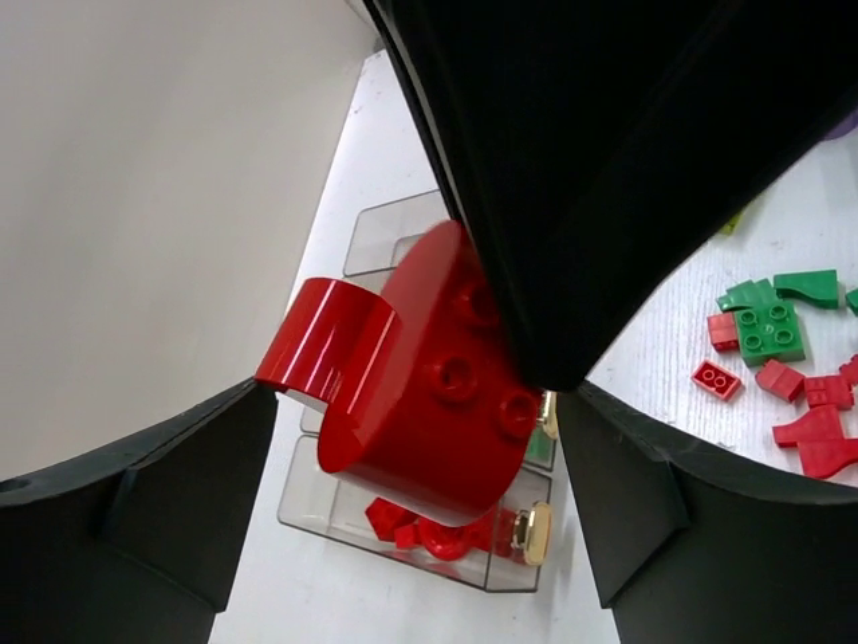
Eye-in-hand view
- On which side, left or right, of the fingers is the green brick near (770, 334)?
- Right.
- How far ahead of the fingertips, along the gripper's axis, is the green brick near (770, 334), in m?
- Approx. 0.110 meters.
